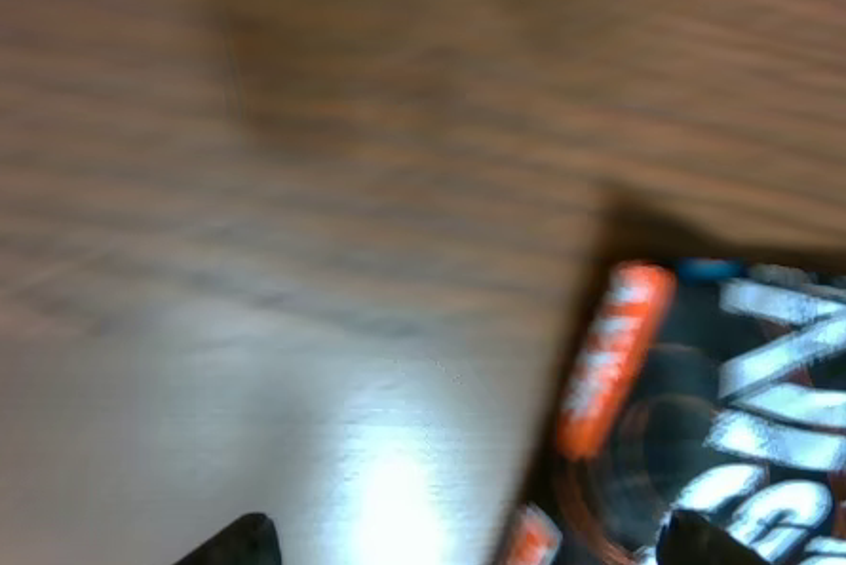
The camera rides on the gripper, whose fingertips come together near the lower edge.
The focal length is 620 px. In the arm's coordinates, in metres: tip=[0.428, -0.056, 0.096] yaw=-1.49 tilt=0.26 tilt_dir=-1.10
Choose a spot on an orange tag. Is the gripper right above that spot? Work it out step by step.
Orange tag: at (641, 290)
Spot straight below the gripper: (388, 318)
Error right in the image ≈ 0.069 m
Error up in the image ≈ 0.013 m
Image right, in the arm's axes = (cos(yaw), sin(yaw)) = (cos(-1.49), sin(-1.49)) = (0.081, -0.997)
Image up, in the arm's axes = (-sin(yaw), cos(yaw)) = (0.997, 0.081)
Move = error right × image right + error up × image up = 0.069 × (0.081, -0.997) + 0.013 × (0.997, 0.081) = (0.019, -0.068) m
Target = tip + move = (0.428, -0.056) + (0.019, -0.068) = (0.447, -0.124) m
Length of the move = √(0.019² + (-0.068)²) = 0.071 m
Lined up (within 0.02 m)? 0.071 ≥ 0.02, so no
